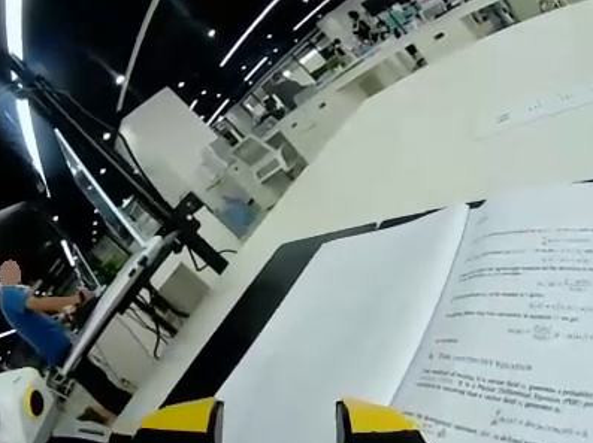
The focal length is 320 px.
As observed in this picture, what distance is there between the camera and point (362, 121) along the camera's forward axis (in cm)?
74.7

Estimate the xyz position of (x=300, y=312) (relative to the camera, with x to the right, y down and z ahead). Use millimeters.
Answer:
(5, 81, 274)

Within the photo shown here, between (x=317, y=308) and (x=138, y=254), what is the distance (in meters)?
0.312

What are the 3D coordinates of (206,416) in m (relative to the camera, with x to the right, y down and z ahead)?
(-0.026, 0.058, 0.078)

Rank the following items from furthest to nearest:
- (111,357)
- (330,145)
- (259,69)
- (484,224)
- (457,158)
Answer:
1. (259,69)
2. (111,357)
3. (330,145)
4. (457,158)
5. (484,224)

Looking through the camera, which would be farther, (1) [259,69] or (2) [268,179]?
(1) [259,69]

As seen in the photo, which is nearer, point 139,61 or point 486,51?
point 486,51

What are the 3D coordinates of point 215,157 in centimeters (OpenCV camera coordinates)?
(-96.8, -80.5, 373.9)

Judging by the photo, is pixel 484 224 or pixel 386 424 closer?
pixel 386 424

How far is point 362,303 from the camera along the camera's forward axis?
222 millimetres

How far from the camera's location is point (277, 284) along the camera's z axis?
1.191 feet

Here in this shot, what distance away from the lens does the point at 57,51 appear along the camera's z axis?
7.267 ft

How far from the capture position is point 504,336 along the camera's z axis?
11.9cm

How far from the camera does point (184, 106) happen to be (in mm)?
4592

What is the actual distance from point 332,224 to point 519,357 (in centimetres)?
29.1

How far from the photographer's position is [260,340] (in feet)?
0.921

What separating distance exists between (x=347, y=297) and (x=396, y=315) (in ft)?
0.199

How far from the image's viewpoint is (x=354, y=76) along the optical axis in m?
2.397

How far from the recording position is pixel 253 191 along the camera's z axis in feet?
11.907

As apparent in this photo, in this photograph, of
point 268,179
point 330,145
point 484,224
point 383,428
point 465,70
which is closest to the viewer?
point 383,428

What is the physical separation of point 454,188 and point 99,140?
60.9 centimetres

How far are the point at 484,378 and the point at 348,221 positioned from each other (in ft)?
0.854

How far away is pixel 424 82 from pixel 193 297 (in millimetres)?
1618
